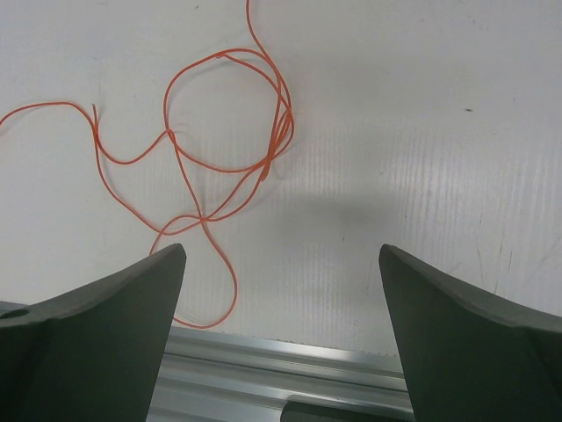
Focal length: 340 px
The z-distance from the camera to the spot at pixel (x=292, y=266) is 273mm.
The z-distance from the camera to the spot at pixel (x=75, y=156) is 302mm.
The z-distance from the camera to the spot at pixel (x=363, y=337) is 268mm.
